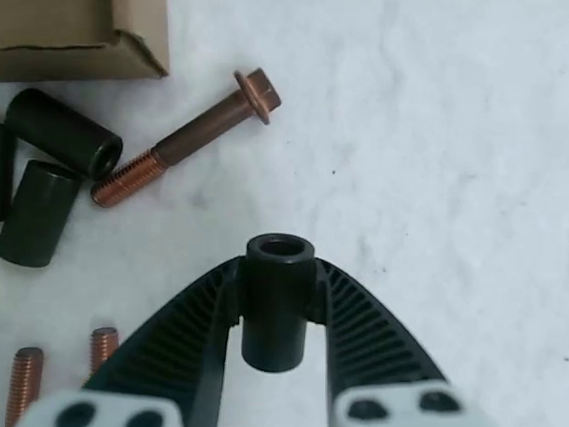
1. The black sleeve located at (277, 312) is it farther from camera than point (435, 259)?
no
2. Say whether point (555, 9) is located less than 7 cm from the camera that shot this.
no
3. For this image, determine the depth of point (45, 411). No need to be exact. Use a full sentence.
Measured from the camera, point (45, 411) is 7 cm away.
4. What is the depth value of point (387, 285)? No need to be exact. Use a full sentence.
In this image, the depth of point (387, 285) is roughly 16 cm.
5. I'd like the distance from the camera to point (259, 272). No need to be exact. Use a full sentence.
Point (259, 272) appears at a camera distance of 12 cm.
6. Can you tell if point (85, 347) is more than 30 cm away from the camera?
no
